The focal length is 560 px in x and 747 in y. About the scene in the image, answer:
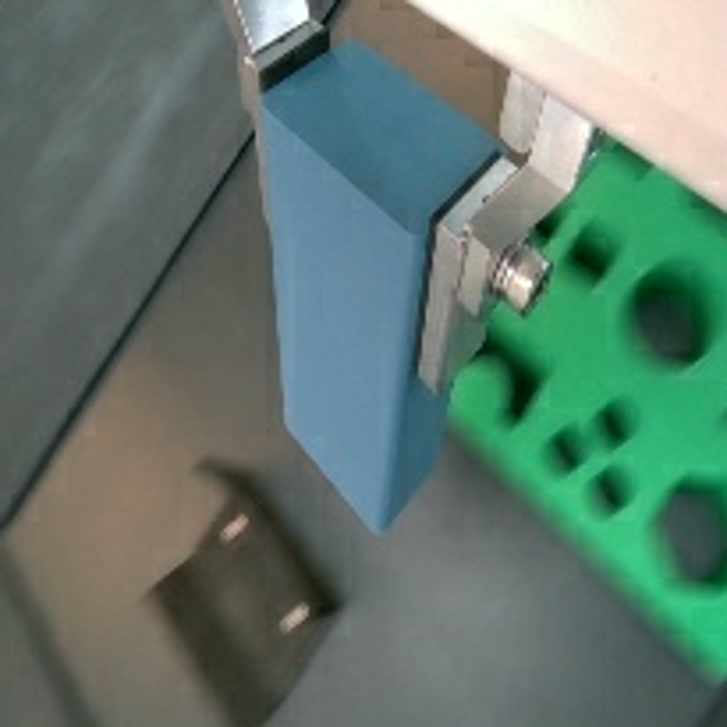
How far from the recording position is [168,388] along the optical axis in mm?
505

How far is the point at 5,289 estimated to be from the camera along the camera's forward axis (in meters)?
0.485

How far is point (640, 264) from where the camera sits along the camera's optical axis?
1.204 feet

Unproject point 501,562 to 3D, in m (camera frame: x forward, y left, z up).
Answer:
(0.404, -0.101, -0.109)

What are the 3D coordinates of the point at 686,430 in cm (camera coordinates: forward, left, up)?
(34.3, -19.7, -3.1)

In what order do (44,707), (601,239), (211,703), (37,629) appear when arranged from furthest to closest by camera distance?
(37,629) > (44,707) > (211,703) > (601,239)

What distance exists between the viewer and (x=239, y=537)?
0.454m

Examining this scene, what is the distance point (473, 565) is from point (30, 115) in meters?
0.462

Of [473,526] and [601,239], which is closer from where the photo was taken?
[601,239]

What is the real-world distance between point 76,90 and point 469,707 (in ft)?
1.621

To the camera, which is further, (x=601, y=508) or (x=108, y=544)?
(x=108, y=544)

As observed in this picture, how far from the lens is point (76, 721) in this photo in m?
0.466

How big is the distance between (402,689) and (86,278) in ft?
1.265

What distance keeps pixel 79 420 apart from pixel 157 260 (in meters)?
0.141

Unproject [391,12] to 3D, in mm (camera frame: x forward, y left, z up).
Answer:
(510, -26, 241)

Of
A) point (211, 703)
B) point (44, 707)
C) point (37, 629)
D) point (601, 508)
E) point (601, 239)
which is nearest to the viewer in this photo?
point (601, 508)

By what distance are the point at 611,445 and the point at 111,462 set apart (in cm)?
42.4

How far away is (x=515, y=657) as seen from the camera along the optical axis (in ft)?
1.283

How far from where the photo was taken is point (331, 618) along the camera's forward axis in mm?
425

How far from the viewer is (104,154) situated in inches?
19.21

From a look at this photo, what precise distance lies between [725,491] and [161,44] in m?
0.503

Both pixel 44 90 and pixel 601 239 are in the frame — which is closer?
pixel 601 239

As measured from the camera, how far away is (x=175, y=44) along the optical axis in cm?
48.9
